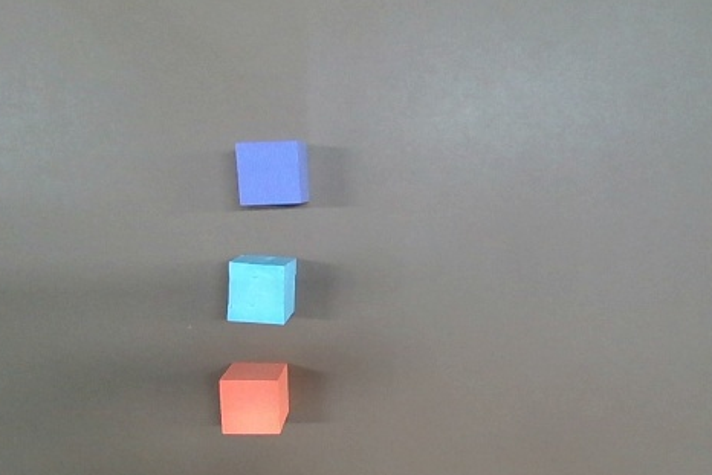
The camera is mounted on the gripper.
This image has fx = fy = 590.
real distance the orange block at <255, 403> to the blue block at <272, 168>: 24.4 cm
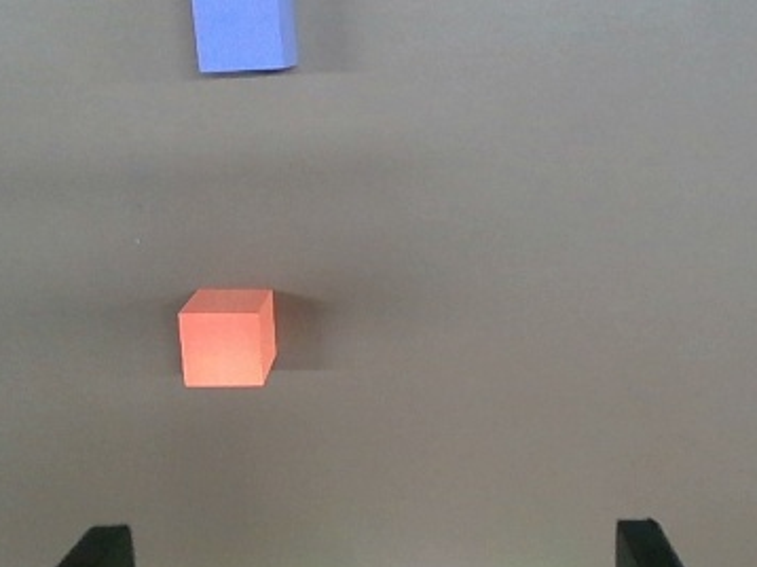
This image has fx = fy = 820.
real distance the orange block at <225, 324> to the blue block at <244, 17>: 22.9 cm
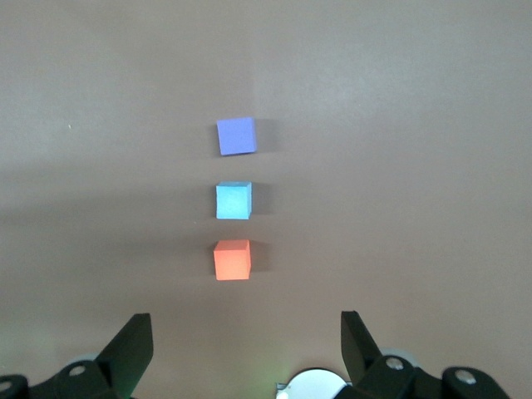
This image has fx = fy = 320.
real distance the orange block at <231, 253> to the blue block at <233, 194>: 11.7 cm
